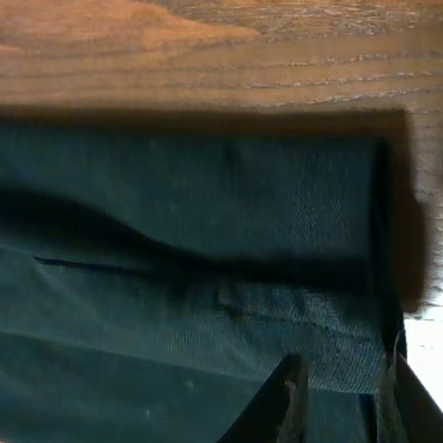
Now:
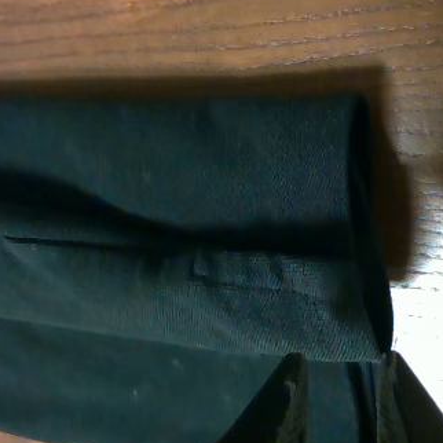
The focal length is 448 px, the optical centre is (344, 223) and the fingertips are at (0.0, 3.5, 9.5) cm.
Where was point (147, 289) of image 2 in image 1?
[172, 315]
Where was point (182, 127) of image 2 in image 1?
[209, 162]
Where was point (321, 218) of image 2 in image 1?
[341, 253]
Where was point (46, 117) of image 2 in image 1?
[78, 146]
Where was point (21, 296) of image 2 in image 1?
[44, 315]
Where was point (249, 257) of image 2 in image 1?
[272, 290]
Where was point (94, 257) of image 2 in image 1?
[120, 282]
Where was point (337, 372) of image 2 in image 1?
[350, 399]
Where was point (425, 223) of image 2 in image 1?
[439, 258]
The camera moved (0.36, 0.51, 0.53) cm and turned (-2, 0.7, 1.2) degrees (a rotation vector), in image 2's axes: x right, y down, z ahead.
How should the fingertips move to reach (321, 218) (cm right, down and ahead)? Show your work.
In image 1: (341, 253)
Lens distortion: small
Corrected for the turn = (341, 253) rotated by (2, -0.7, -1.2) degrees = (336, 237)
Disparity in y = 237 − 218 = 19 px
Pixels from centre = 237 − 223 = 14 px
Depth = (focal length × move down − pixels from centre × move ahead) ÷ disparity = (448 × 0.51 − 14 × 0.53) ÷ 19 = (228.48 − 7.42) ÷ 19 = 221.06 ÷ 19 = 11.6 cm
Right of the camera = (x − centre x) × depth ÷ focal length = (321 − 344) × 11.6 ÷ 448 = -0.6 cm
Down from the camera = (y − centre y) × depth ÷ focal length = (218 − 223) × 11.6 ÷ 448 = -0.1 cm
Offset = (right, down, depth) − fingertips = (-0.6, -0.1, 11.6) − (0.0, 3.5, 9.5) = (-0.6, -3.6, 2.1) cm
Would the fingertips close on that exact spot? no
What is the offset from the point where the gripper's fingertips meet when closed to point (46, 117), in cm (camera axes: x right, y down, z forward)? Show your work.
In image 1: (78, 146)
Lens distortion: small
Corrected for the turn = (78, 146) rotated by (2, -0.7, -1.2) degrees = (67, 135)
Disparity in x = 67 − 46 = 21 px
Pixels from centre = 67 − 344 = -277 px
Depth = (focal length × move right − pixels from centre × move ahead) ÷ disparity = (448 × 0.36 − (-277) × 0.53) ÷ 21 = (161.28 − (-146.81)) ÷ 21 = 308.09 ÷ 21 = 14.7 cm
Right of the camera = (x − centre x) × depth ÷ focal length = (46 − 344) × 14.7 ÷ 448 = -9.8 cm
Down from the camera = (y − centre y) × depth ÷ focal length = (117 − 223) × 14.7 ÷ 448 = -3.5 cm
Offset = (right, down, depth) − fingertips = (-9.8, -3.5, 14.7) − (0.0, 3.5, 9.5) = (-9.8, -7.0, 5.2) cm
Would the fingertips close on that exact spot? no
